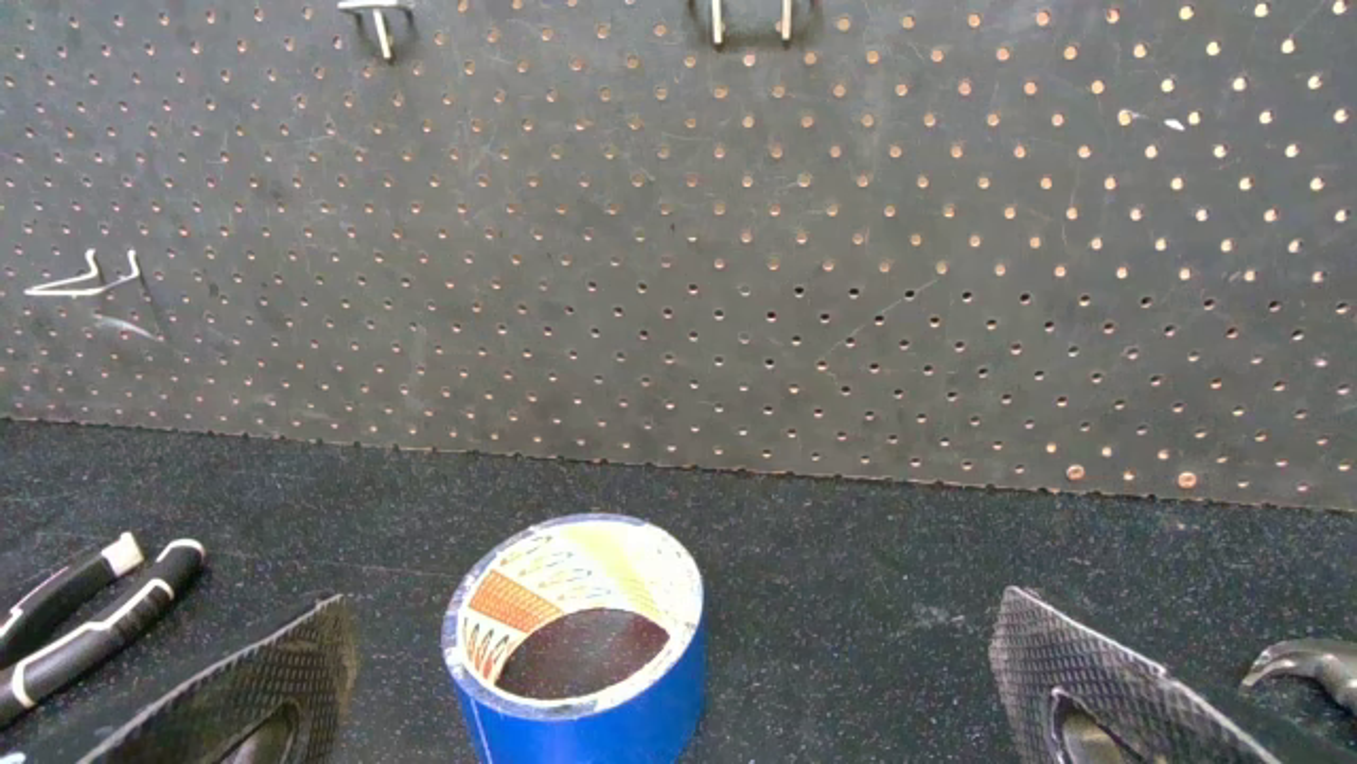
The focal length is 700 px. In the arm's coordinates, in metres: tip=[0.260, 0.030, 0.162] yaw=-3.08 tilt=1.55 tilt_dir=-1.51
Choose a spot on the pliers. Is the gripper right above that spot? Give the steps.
Pliers: at (45, 665)
Going straight down, the gripper lands: below the picture
Offset right in the picture: about -0.257 m
Offset up in the picture: about 0.109 m
Picture right, in the arm's axes = (cos(yaw), sin(yaw)) = (cos(-3.08), sin(-3.08)) = (-0.998, -0.062)
Picture up, in the arm's axes = (-sin(yaw), cos(yaw)) = (0.062, -0.998)
Move = offset right * picture right + offset up * picture up = -0.257 * (-0.998, -0.062) + 0.109 * (0.062, -0.998) = (0.263, -0.093) m
Target = tip + move = (0.260, 0.030) + (0.263, -0.093) = (0.523, -0.063) m
Distance to move = sqrt(0.263^2 + (-0.093)^2) = 0.279 m
Lined up (within 0.02 m)? 0.279 >= 0.02, so no
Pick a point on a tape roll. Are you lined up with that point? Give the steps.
Tape roll: at (582, 563)
Going straight down, the gripper lands: below the picture
Offset right in the picture: about -0.044 m
Offset up in the picture: about 0.137 m
Picture right, in the arm's axes = (cos(yaw), sin(yaw)) = (cos(-3.08), sin(-3.08)) = (-0.998, -0.062)
Picture up, in the arm's axes = (-sin(yaw), cos(yaw)) = (0.062, -0.998)
Move = offset right * picture right + offset up * picture up = -0.044 * (-0.998, -0.062) + 0.137 * (0.062, -0.998) = (0.052, -0.134) m
Target = tip + move = (0.260, 0.030) + (0.052, -0.134) = (0.312, -0.104) m
Distance to move = sqrt(0.052^2 + (-0.134)^2) = 0.144 m
Lined up (within 0.02 m)? 0.144 >= 0.02, so no
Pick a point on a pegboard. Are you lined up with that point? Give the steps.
Pegboard: at (925, 245)
Going straight down, the gripper lands: below the picture
Offset right in the picture: about 0.109 m
Offset up in the picture: about 0.237 m
Picture right, in the arm's axes = (cos(yaw), sin(yaw)) = (cos(-3.08), sin(-3.08)) = (-0.998, -0.062)
Picture up, in the arm's axes = (-sin(yaw), cos(yaw)) = (0.062, -0.998)
Move = offset right * picture right + offset up * picture up = 0.109 * (-0.998, -0.062) + 0.237 * (0.062, -0.998) = (-0.094, -0.243) m
Target = tip + move = (0.260, 0.030) + (-0.094, -0.243) = (0.166, -0.213) m
Distance to move = sqrt((-0.094)^2 + (-0.243)^2) = 0.261 m
Lined up (within 0.02 m)? 0.261 >= 0.02, so no
